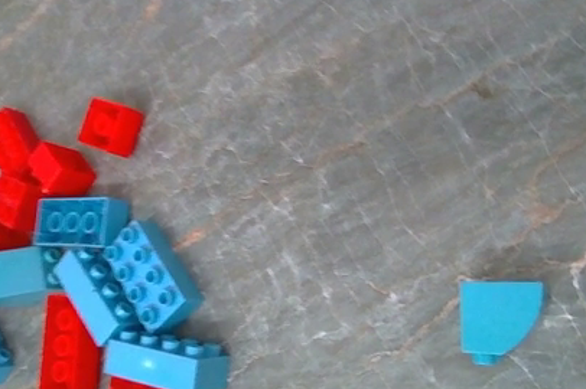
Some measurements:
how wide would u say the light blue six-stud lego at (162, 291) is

3.6 centimeters

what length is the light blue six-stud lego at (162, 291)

6.6 centimeters

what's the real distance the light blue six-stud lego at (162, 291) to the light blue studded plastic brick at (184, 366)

4.7 centimeters

